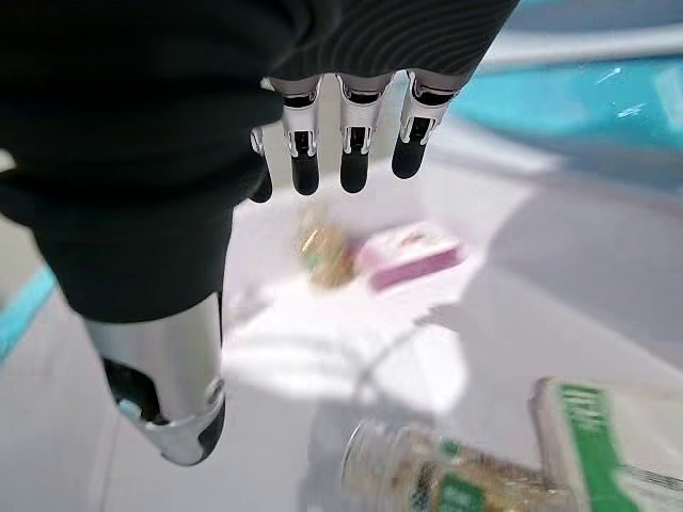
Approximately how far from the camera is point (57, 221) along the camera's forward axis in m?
0.05

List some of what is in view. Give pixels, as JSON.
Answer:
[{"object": "clear bottle", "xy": [426, 475]}]

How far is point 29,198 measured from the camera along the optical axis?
0.147 ft

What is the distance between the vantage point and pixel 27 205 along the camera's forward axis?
0.04 m
